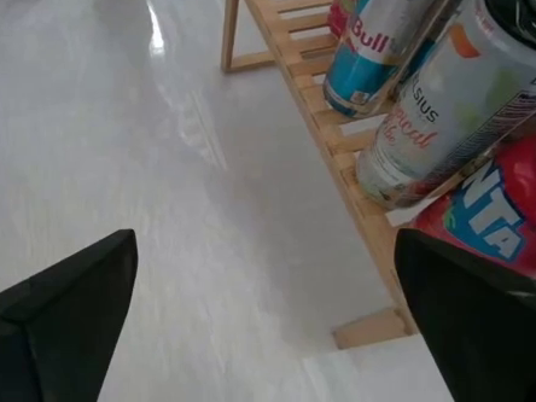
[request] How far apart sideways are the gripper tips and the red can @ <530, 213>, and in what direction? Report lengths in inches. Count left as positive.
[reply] -4.7
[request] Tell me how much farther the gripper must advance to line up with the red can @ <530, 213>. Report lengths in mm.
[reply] 61
